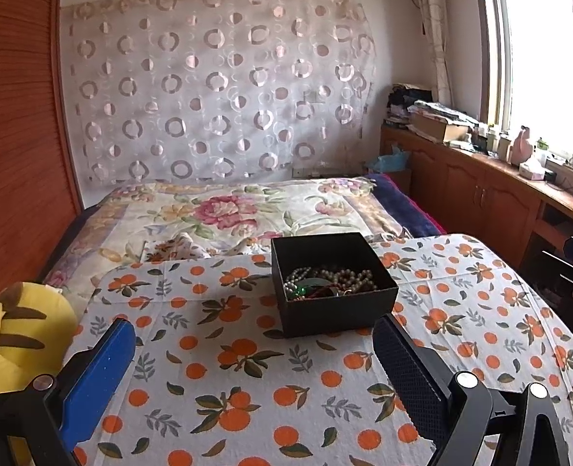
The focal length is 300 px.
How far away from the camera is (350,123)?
217.6 cm

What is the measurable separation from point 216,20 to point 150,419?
7.248 ft

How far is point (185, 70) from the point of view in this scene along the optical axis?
1.763 metres

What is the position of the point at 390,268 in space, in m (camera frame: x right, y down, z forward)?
(0.160, 0.054, 0.434)

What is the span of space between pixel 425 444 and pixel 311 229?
3.047 ft

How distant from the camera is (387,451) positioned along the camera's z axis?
0.638 feet

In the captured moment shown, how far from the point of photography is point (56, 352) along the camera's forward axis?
385 mm

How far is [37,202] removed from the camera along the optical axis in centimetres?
78.6

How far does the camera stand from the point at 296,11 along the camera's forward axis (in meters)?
1.711

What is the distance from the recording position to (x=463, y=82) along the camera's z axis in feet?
5.593

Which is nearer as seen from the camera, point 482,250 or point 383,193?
point 482,250

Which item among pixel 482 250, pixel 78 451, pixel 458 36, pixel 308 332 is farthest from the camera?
pixel 458 36

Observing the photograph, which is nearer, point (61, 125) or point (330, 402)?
point (330, 402)

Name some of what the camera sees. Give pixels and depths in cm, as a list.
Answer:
- jewelry (328, 281): 36.5 cm
- orange-print cloth (256, 395): 25.1 cm

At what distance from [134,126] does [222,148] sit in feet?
2.240

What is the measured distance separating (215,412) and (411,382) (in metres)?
0.217

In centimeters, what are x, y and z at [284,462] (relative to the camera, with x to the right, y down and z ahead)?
(0.4, 18.8, 19.0)

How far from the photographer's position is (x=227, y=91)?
6.262 feet
